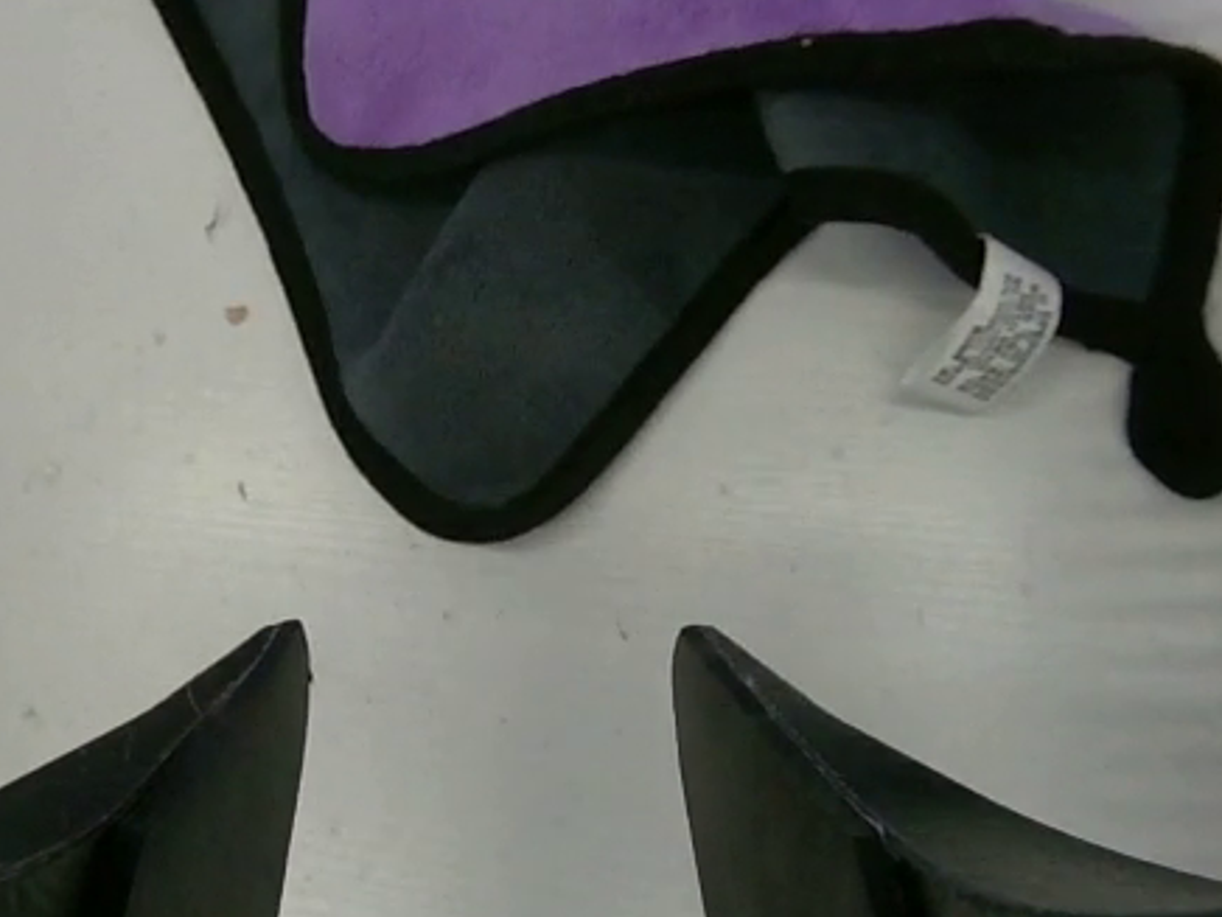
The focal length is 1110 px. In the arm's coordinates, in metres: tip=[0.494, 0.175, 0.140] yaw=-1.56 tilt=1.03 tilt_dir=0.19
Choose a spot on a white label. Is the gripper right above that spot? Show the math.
White label: at (1010, 326)
Going straight down, the gripper lands at: (635, 656)
Gap right in the image ≈ 0.086 m
Gap up in the image ≈ 0.071 m
Image right, in the arm's axes = (cos(yaw), sin(yaw)) = (cos(-1.56), sin(-1.56)) = (0.011, -1.000)
Image up, in the arm's axes = (-sin(yaw), cos(yaw)) = (1.000, 0.011)
Move = gap right × image right + gap up × image up = 0.086 × (0.011, -1.000) + 0.071 × (1.000, 0.011) = (0.072, -0.085) m
Goal = tip + move = (0.494, 0.175) + (0.072, -0.085) = (0.566, 0.090) m
Length of the move = √(0.072² + (-0.085)²) = 0.111 m
Lined up (within 0.02 m)? 0.111 ≥ 0.02, so no
